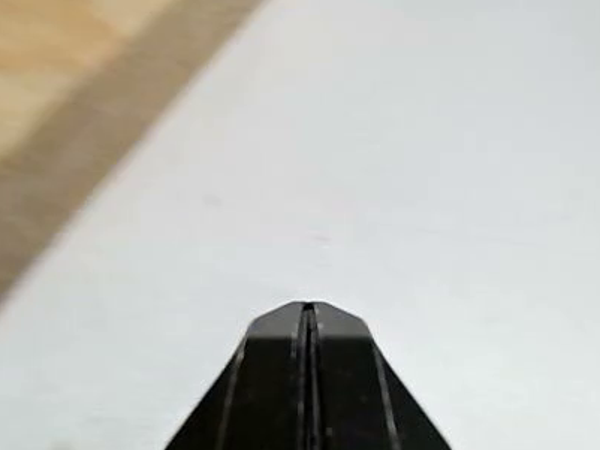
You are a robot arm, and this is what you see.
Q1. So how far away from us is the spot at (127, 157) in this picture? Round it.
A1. ~14 centimeters

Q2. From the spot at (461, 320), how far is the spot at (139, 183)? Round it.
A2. ~10 centimeters

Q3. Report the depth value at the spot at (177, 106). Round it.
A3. ~15 centimeters

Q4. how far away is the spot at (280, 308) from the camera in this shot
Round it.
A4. ~8 centimeters

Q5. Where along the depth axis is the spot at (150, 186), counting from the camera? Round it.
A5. ~13 centimeters

